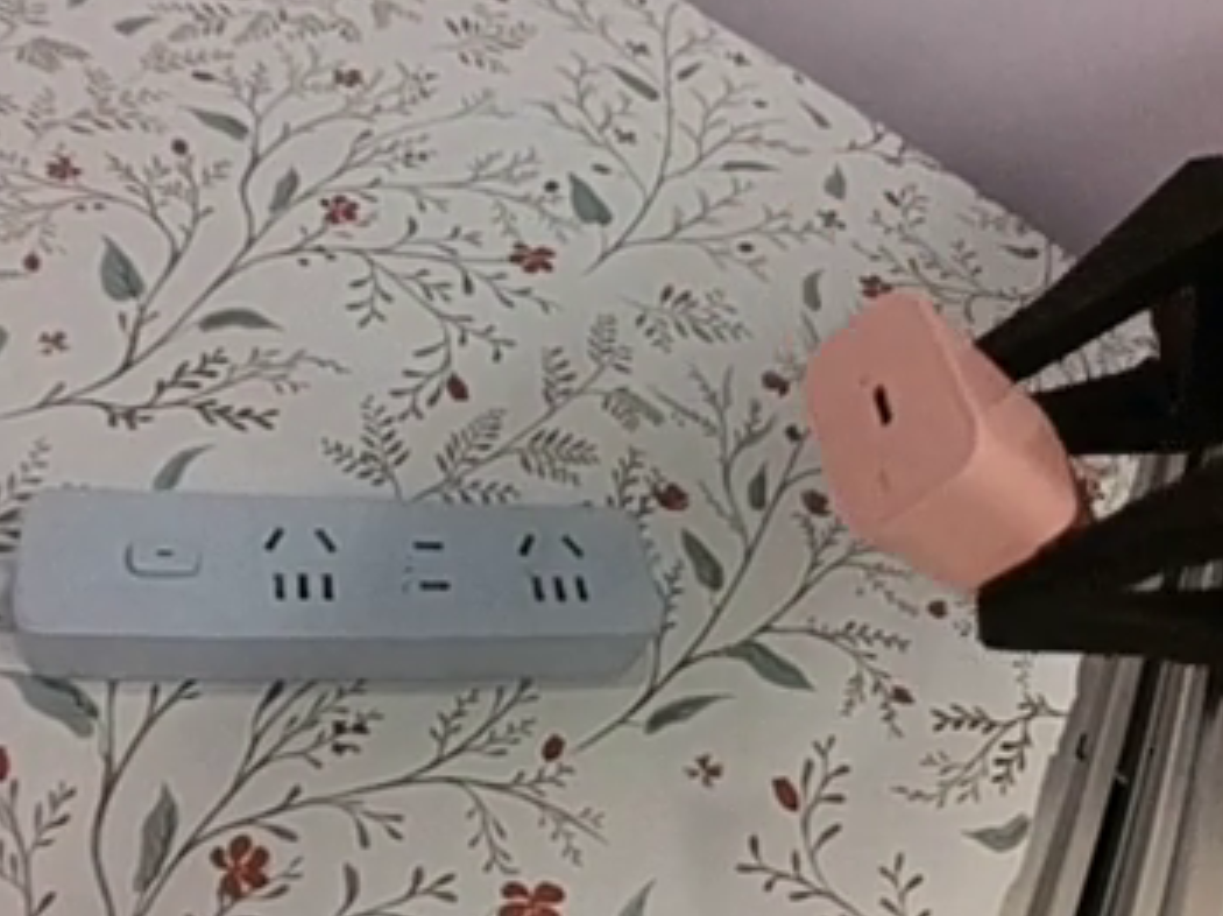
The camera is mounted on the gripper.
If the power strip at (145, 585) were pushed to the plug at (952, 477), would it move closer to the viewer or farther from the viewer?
closer
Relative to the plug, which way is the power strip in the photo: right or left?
left
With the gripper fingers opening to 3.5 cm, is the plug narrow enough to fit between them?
no
